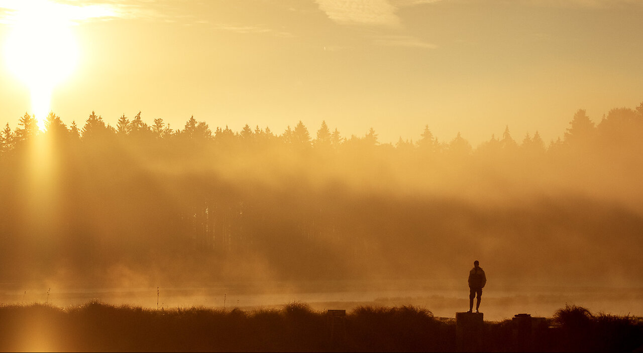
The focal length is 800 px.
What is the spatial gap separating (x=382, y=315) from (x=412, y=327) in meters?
1.60

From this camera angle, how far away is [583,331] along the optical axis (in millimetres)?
33438

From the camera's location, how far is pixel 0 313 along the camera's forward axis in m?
36.4

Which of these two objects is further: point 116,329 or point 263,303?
point 263,303

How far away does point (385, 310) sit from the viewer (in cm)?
3569

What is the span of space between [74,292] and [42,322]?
39.8m

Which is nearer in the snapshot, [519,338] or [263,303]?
[519,338]

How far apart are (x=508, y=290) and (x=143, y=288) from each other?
117 ft

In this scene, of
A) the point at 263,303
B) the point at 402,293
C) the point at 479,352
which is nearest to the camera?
the point at 479,352

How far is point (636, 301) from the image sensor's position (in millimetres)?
62312

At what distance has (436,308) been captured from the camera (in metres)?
56.4

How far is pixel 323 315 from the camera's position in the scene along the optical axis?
35.2 metres

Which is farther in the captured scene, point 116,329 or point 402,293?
point 402,293

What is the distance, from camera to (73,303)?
5784 centimetres

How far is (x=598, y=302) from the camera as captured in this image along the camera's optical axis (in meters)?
62.2

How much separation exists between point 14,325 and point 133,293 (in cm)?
3681

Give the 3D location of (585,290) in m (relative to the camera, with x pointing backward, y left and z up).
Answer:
(-77.75, -25.75, -11.10)

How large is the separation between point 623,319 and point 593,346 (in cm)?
410

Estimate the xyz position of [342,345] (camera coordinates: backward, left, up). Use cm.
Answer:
(-3194, -83, -677)

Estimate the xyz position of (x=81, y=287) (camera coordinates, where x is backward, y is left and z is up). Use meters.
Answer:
(-79.56, 23.90, -11.11)

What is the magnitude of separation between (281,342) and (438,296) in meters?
36.4

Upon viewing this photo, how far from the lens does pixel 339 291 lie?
7594 cm

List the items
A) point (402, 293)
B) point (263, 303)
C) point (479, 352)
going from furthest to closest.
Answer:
point (402, 293)
point (263, 303)
point (479, 352)
